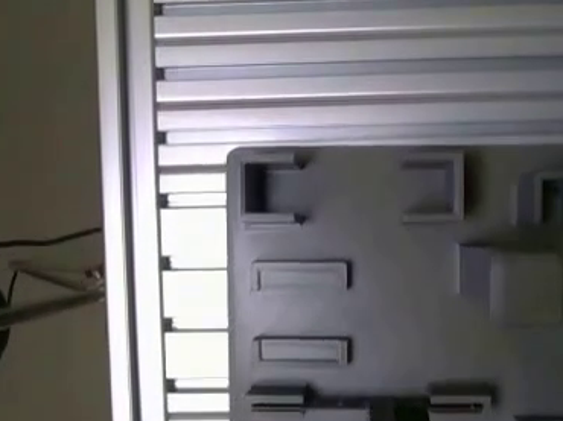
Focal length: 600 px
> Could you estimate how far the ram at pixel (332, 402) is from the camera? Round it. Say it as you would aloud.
Thirty-six centimetres
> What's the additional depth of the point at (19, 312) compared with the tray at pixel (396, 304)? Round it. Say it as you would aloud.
Thirty centimetres
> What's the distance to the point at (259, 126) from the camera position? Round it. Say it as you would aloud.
Thirty-eight centimetres
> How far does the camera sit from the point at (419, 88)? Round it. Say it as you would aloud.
Thirty-seven centimetres
